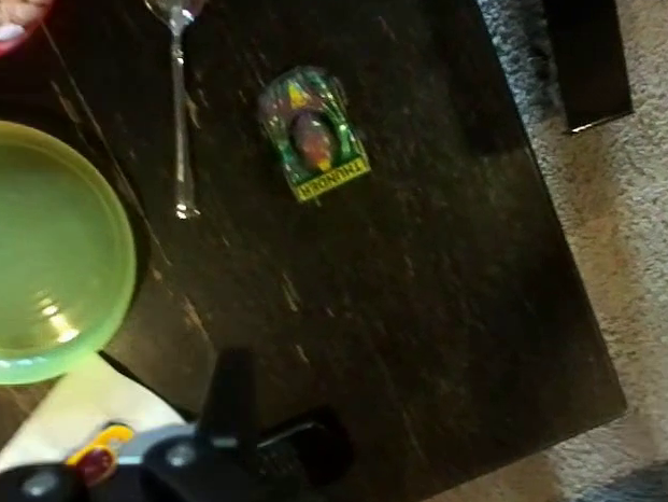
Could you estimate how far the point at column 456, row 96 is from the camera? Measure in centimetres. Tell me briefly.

The point at column 456, row 96 is at a depth of 54.5 cm.

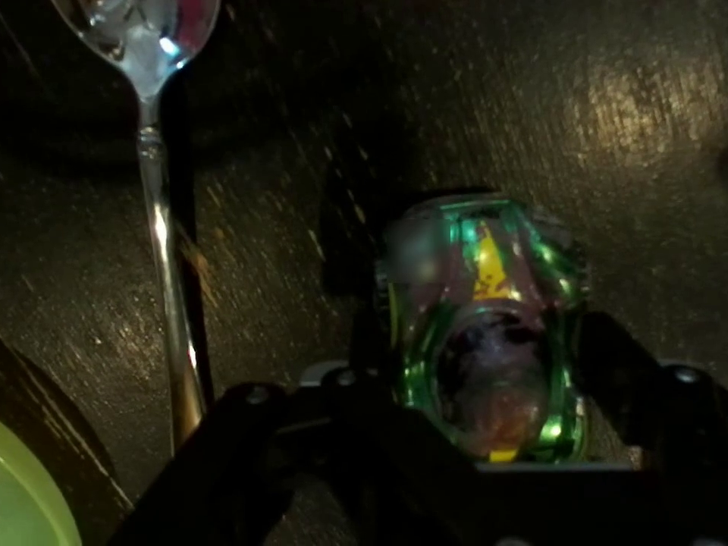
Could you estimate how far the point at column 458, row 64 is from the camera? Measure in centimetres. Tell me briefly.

The point at column 458, row 64 is at a depth of 15.4 cm.

